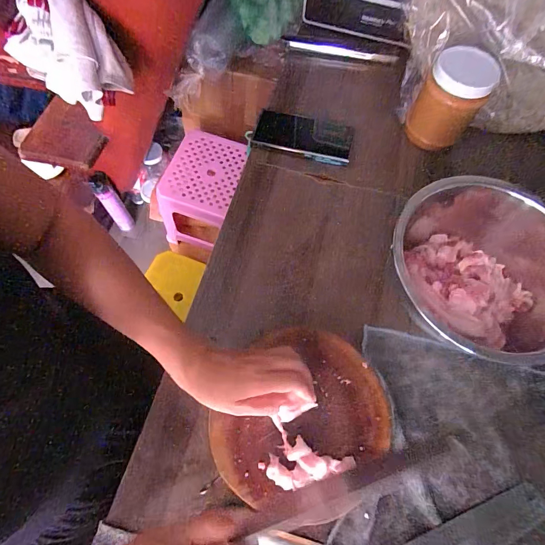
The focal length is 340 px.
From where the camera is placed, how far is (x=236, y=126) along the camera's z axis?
1.039 metres

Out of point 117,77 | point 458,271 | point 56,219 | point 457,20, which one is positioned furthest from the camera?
point 117,77

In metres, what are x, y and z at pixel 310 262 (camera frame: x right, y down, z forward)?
(0.054, -0.015, 0.486)

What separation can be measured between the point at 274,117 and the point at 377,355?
41.6 centimetres

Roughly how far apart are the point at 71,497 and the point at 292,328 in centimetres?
29.1

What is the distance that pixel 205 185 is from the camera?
0.892 m

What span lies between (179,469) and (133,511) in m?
0.057

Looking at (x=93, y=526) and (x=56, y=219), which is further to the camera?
(x=93, y=526)

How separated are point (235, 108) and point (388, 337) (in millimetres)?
796

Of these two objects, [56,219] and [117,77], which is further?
[117,77]

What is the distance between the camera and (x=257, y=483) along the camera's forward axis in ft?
1.145

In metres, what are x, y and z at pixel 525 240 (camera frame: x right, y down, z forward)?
(0.349, -0.044, 0.466)

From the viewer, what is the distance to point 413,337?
448 mm

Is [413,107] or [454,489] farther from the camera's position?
[413,107]

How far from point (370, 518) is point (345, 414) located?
10.3cm

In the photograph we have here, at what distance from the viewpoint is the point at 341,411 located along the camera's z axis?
1.256 feet

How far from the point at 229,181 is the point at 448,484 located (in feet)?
2.534

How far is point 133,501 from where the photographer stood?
0.363 meters

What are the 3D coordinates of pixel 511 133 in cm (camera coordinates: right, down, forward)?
(41.6, -24.1, 58.7)

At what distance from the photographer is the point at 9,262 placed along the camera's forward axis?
31.0 centimetres

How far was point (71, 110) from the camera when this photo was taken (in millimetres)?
957

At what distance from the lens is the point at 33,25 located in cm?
60.9

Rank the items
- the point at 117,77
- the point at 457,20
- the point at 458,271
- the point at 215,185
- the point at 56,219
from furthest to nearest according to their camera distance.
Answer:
the point at 215,185 → the point at 117,77 → the point at 457,20 → the point at 458,271 → the point at 56,219
